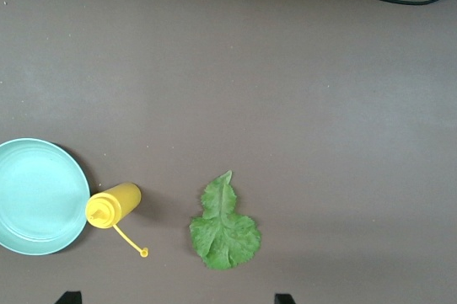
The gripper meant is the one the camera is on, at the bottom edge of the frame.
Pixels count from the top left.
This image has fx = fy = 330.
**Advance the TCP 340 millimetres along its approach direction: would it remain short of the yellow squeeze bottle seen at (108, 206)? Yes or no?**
no

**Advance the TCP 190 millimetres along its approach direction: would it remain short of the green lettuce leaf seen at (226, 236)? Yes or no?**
yes

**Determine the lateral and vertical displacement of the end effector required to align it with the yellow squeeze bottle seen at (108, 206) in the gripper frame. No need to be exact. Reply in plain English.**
For a straight-on approach to the yellow squeeze bottle seen at (108, 206), shift the end effector 106 millimetres left and 0 millimetres up.

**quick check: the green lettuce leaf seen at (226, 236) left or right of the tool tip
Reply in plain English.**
Relative to the end effector, the green lettuce leaf seen at (226, 236) falls on the right.

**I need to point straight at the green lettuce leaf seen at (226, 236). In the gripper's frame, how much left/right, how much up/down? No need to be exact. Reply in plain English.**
In gripper coordinates, pointing the fingers straight at the green lettuce leaf seen at (226, 236) calls for a shift of 55 millimetres right and 78 millimetres down.

